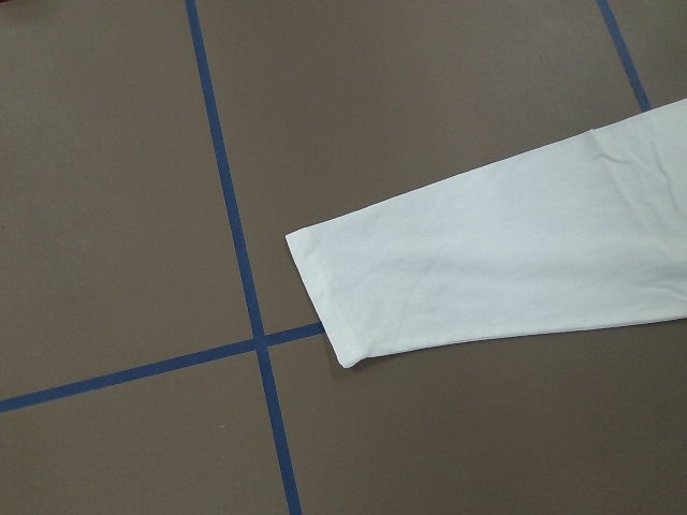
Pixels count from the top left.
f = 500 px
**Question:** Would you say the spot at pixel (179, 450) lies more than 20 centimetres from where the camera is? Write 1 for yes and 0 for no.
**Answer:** 1

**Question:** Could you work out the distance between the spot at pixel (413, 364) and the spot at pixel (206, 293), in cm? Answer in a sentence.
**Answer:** Going straight from the spot at pixel (413, 364) to the spot at pixel (206, 293) covers 19.1 centimetres.

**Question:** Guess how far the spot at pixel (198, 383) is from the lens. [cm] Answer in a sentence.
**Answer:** Relative to the camera, the spot at pixel (198, 383) sits at a depth of 42.5 centimetres.

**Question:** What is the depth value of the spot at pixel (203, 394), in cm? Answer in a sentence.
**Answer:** Along the camera's viewing axis, the spot at pixel (203, 394) is 42.3 centimetres out.

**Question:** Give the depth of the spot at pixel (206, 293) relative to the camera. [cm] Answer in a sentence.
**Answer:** The camera depth at the spot at pixel (206, 293) is 44.1 centimetres.

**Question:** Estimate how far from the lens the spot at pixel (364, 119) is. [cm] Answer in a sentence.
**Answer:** The range from the camera to the spot at pixel (364, 119) is 47.2 centimetres.

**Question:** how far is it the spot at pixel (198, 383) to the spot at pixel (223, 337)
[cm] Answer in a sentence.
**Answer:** The spot at pixel (198, 383) and the spot at pixel (223, 337) are 4.4 centimetres apart.

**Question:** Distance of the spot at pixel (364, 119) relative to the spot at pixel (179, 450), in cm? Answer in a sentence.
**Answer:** The spot at pixel (364, 119) lies at a distance from the spot at pixel (179, 450) of about 33.5 centimetres.

